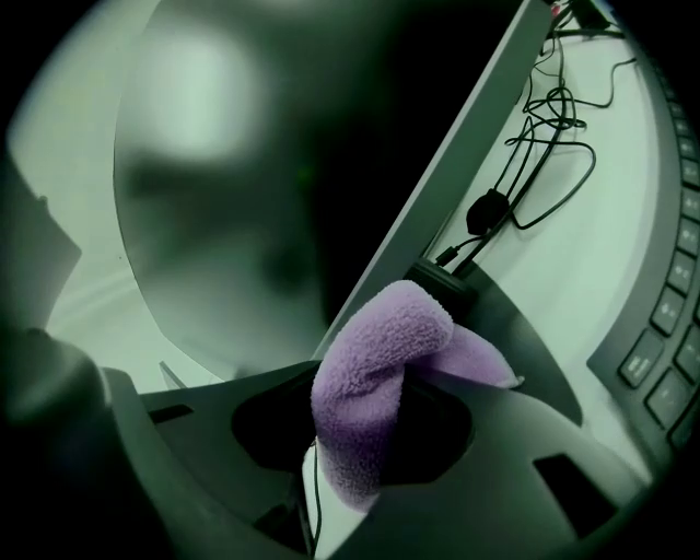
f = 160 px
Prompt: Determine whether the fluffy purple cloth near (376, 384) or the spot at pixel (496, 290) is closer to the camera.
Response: The fluffy purple cloth near (376, 384) is in front.

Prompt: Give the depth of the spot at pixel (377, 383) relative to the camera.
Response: It's 2.5 in away.

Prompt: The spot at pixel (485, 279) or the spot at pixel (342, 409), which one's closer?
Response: Pretty sure it's the spot at pixel (342, 409).

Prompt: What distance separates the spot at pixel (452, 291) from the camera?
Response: 5.6 in, roughly.

